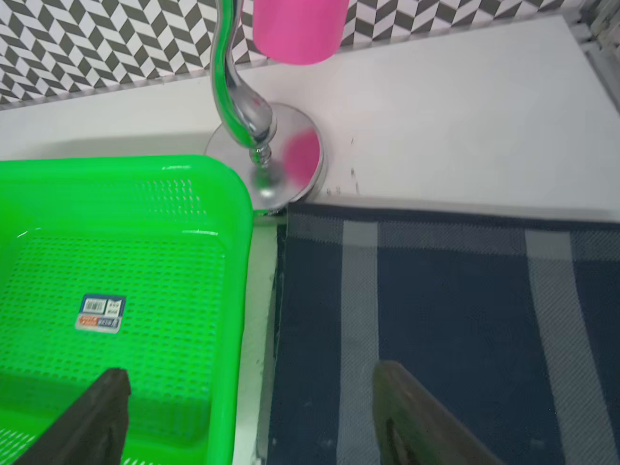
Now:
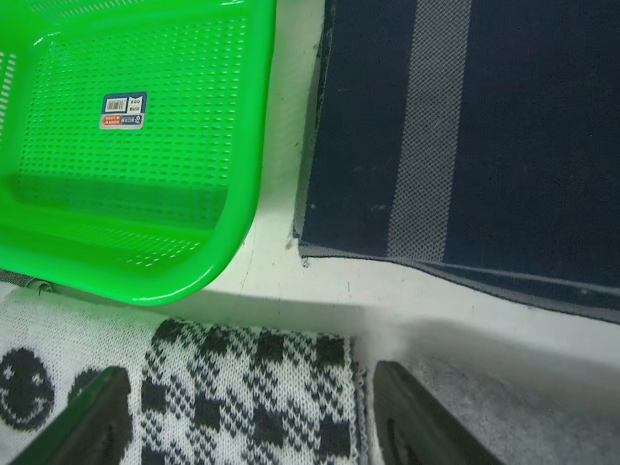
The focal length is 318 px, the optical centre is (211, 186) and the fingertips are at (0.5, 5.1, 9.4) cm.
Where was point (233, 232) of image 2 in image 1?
out of view
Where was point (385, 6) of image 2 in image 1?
[320, 265]
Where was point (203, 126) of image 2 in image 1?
[176, 336]
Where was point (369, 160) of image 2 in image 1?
[317, 396]
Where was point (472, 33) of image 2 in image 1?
[380, 297]
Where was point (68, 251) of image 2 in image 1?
out of view
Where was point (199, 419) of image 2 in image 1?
out of view
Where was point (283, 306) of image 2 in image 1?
out of view
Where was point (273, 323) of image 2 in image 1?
out of view
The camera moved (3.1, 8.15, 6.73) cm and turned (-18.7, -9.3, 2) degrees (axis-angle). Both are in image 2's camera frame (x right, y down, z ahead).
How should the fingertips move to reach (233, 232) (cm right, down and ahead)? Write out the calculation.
In image 1: out of view, so can't triangulate
Depth ≈ 15.5 cm
Right of the camera = (x - centre x) · depth / focal length = (233 - 211) · 15.5 / 318 = 1.1 cm
Down from the camera = (y - centre y) · depth / focal length = (232 - 186) · 15.5 / 318 = 2.2 cm
From the fingertips = (right, down, depth) - fingertips = (1.1, 2.2, 15.5) - (0.5, 5.1, 9.4) = (0.6, -2.9, 6.1) cm
Is that point where the fingertips would close? no
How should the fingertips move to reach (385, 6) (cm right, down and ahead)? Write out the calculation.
In image 1: (320, 265)
Lens distortion: small, but non-square pixels can throw off triangulation
Depth ≈ 21.4 cm
Right of the camera ≈ 11.7 cm
Down from the camera ≈ -11.3 cm
From the fingertips = (right, down, depth) - fingertips = (11.7, -11.3, 21.4) - (0.5, 5.1, 9.4) = (11.2, -16.4, 12.0) cm
Is that point where the fingertips would close? no
